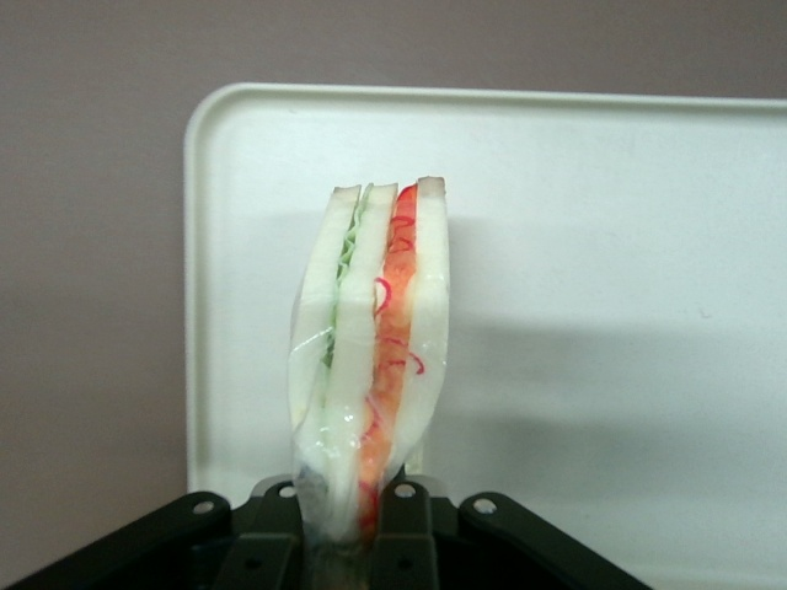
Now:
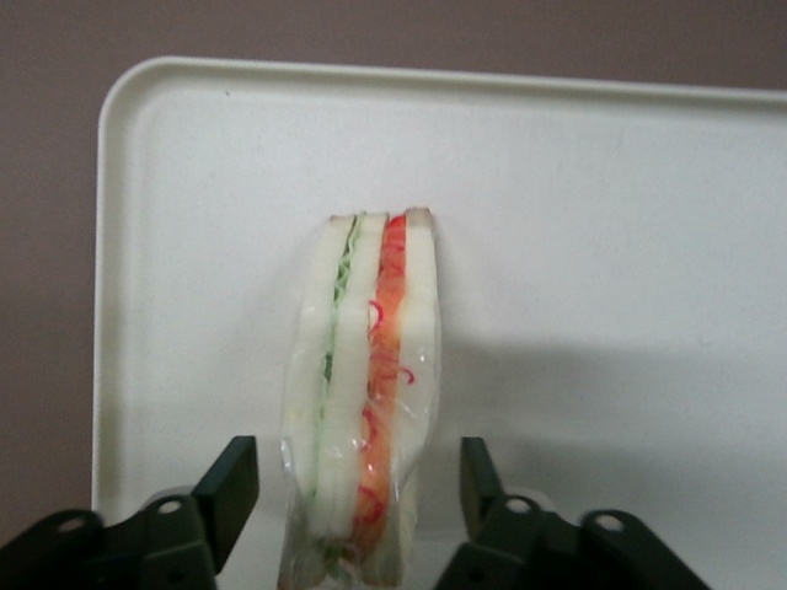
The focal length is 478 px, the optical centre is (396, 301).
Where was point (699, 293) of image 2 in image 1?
[701, 273]
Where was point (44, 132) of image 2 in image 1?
[138, 149]
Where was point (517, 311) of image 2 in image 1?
[544, 292]
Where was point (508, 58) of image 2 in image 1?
[534, 75]
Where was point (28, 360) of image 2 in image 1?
[129, 343]
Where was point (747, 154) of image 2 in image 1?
[742, 152]
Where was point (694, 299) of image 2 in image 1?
[697, 278]
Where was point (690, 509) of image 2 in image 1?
[694, 457]
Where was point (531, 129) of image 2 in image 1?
[555, 136]
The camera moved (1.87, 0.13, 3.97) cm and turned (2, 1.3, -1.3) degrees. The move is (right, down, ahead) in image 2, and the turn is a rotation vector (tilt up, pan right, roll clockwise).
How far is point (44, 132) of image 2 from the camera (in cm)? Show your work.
In image 1: (138, 149)
Lens distortion: small
Without the rotation = (138, 149) rotated by (-2, -1.3, 1.3) degrees = (130, 159)
Parallax in x = 130 - 44 = 86 px
Pixels from centre = 130 - 396 = -266 px
Depth = (focal length * move right - pixels from centre * move ahead) / parallax = (478 * 1.87 - (-266) * 3.97) / 86 = (893.86 - (-1056.02)) / 86 = 1949.88 / 86 = 22.7 cm
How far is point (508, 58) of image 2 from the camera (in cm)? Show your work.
In image 1: (534, 75)
Lens distortion: small
Without the rotation = (534, 75) rotated by (-2, -1.3, 1.3) degrees = (525, 99)
Parallax in y = 99 - 58 = 41 px
Pixels from centre = 99 - 301 = -202 px
Depth = (focal length * move down - pixels from centre * move ahead) / parallax = (478 * 0.13 - (-202) * 3.97) / 41 = (62.14 - (-801.94)) / 41 = 864.08 / 41 = 21.1 cm
